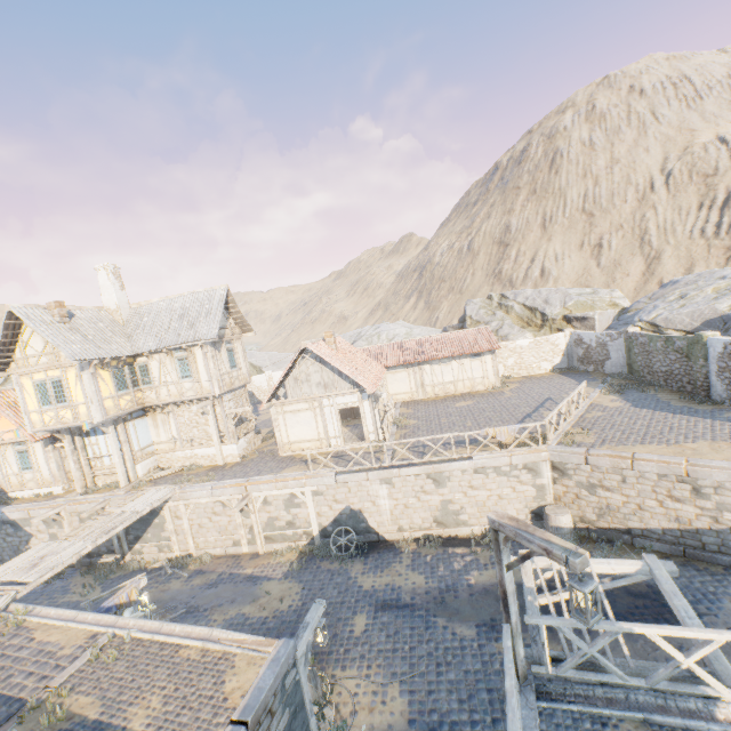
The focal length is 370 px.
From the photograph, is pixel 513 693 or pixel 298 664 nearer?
pixel 513 693

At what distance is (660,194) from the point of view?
50031 mm

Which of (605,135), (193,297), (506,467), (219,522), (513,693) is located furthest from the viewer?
(605,135)

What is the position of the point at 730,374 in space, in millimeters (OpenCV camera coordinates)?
(15874, 373, 15898)

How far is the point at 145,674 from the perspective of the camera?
766 cm

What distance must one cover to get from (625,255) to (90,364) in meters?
56.6

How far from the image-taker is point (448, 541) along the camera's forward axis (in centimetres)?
1552

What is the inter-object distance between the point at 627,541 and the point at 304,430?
14910 millimetres

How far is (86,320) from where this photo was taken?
19.4 meters

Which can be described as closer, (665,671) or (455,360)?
(665,671)

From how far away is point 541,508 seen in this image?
15297 mm

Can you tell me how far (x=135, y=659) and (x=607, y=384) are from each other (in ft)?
85.1

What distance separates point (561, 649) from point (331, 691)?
6.37m

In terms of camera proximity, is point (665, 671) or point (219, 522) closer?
point (665, 671)

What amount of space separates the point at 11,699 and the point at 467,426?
59.4 ft

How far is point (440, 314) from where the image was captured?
63.7 meters

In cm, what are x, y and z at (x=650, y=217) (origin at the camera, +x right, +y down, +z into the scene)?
(3762, -1953, 4825)

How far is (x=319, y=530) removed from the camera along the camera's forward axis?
1683 centimetres

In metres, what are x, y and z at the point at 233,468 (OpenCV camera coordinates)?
(-7.10, 5.56, 19.67)

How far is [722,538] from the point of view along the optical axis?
462 inches

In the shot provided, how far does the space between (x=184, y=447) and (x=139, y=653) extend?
1433cm

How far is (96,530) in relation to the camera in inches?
564

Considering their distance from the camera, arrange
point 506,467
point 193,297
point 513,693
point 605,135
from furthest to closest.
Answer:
point 605,135, point 193,297, point 506,467, point 513,693
